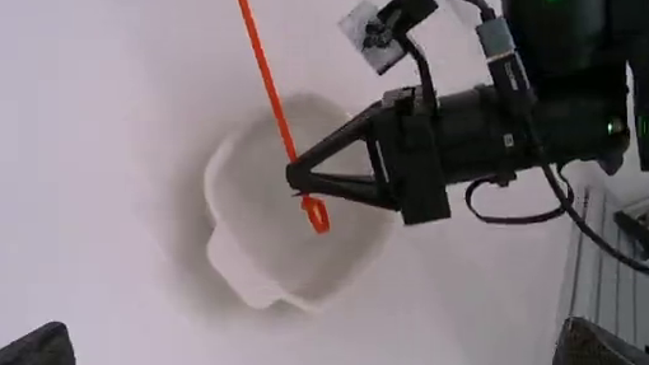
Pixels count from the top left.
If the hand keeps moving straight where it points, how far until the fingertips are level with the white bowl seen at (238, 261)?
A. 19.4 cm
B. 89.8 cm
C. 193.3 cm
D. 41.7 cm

A.

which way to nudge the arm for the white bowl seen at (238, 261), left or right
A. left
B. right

A.

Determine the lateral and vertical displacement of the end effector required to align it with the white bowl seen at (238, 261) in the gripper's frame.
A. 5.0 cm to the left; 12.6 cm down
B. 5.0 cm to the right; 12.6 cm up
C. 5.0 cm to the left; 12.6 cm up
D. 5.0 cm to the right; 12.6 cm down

A.

